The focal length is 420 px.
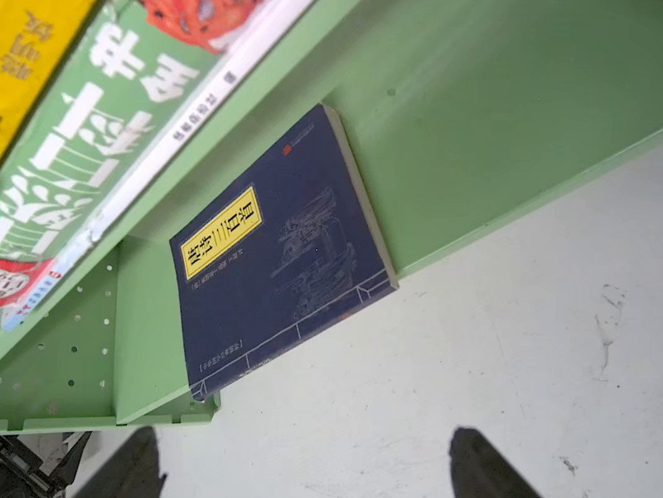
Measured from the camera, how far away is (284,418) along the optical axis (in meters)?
0.43

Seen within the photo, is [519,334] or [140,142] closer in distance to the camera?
[140,142]

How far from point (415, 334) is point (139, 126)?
303 millimetres

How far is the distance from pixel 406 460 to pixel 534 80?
0.889 ft

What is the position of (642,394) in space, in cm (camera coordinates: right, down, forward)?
(18.0, 7.8, 26.7)

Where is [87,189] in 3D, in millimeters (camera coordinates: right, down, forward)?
(-69, -16, 111)

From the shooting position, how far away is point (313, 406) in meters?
0.41

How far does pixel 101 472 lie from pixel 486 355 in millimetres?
288

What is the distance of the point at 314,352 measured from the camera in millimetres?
423

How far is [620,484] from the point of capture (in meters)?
0.27

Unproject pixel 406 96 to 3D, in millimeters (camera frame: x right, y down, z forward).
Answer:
(46, -89, 258)

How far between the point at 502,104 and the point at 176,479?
52.3 cm

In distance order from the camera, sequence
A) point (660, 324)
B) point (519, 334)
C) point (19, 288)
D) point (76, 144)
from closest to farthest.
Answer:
point (76, 144)
point (19, 288)
point (660, 324)
point (519, 334)

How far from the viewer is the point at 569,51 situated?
0.20 meters

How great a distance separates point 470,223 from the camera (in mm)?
217

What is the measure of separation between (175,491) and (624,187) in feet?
1.77

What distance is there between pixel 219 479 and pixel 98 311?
21.6cm

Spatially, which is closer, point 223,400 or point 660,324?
point 660,324

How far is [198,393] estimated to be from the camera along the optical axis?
310 mm

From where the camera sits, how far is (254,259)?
30.0 cm

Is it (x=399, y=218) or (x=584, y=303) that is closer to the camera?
(x=399, y=218)

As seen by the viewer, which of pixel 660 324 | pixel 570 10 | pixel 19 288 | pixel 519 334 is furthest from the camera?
pixel 519 334

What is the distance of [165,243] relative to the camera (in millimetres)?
405
